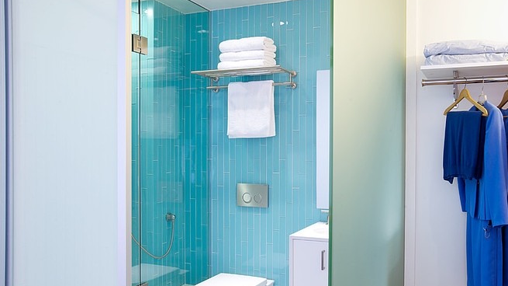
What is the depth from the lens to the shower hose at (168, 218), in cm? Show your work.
Edge pixels: (132, 241), (175, 215)
Physical size across the view: about 20.9 cm
Size in the image = sqrt((175 - 132)^2 + (241 - 215)^2) = 50 px
Focal length: about 450 px
Depth = focal length * physical size / size in the image = 450 * 20.9 / 50 = 188.1 cm
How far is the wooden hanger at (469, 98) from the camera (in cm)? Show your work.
Edge pixels: (443, 112), (488, 114)
Physical size across the view: about 24.0 cm
Size in the image = sqrt((488 - 443)^2 + (114 - 112)^2) = 45 px
Depth = focal length * physical size / size in the image = 450 * 24.0 / 45 = 240.0 cm
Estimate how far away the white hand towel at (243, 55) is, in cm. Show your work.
Edge pixels: (219, 56), (275, 54)
Physical size across the view: about 28.8 cm
Size in the image = sqrt((275 - 219)^2 + (56 - 54)^2) = 56 px
Depth = focal length * physical size / size in the image = 450 * 28.8 / 56 = 231.4 cm
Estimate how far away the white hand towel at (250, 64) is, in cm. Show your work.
Edge pixels: (217, 65), (276, 62)
Physical size across the view: about 29.7 cm
Size in the image = sqrt((276 - 217)^2 + (65 - 62)^2) = 59 px
Depth = focal length * physical size / size in the image = 450 * 29.7 / 59 = 226.5 cm
